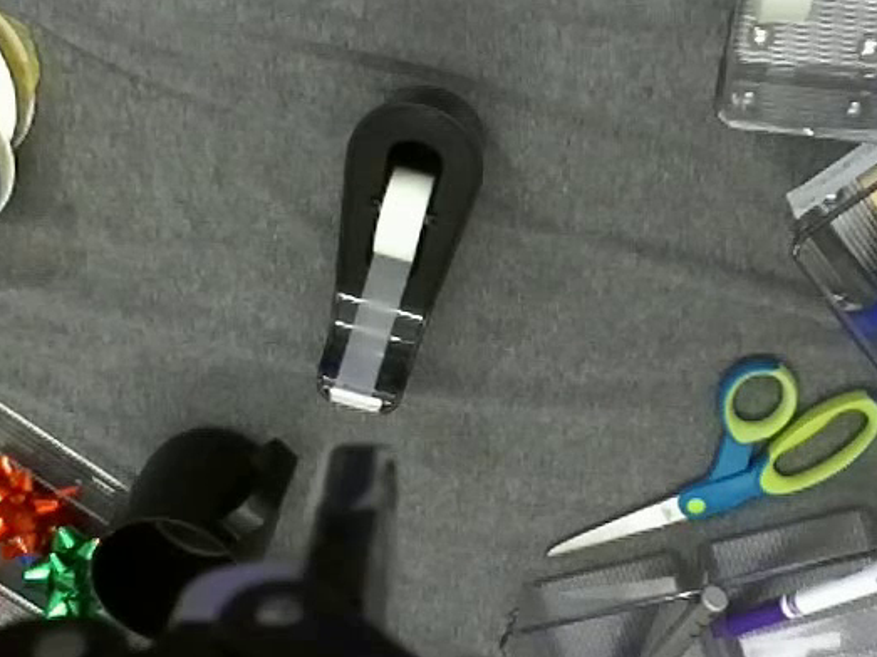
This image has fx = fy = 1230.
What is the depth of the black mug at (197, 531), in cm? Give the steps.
Real size ≈ 6.9 cm
Edges: (130, 491), (244, 559)
Size in pixels = √((244 − 130)² + (559 − 491)²) = 133 px
Depth = focal length × real size ÷ size in pixels = 1230 × 6.9 ÷ 133 = 63.8 cm
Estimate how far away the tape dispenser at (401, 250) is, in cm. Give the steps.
Real size ≈ 5.5 cm
Edges: (340, 242), (451, 257)
Size in pixels = √((451 − 340)² + (257 − 242)²) = 112 px
Depth = focal length × real size ÷ size in pixels = 1230 × 5.5 ÷ 112 = 60.4 cm
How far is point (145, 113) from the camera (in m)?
0.630
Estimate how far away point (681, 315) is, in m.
0.654
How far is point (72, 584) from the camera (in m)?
0.743
